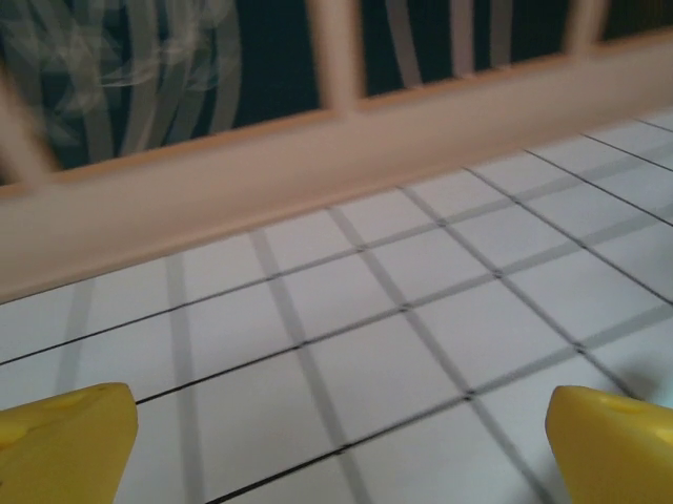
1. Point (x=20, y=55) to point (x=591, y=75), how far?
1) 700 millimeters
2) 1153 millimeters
1
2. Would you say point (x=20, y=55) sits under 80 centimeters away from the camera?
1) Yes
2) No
1
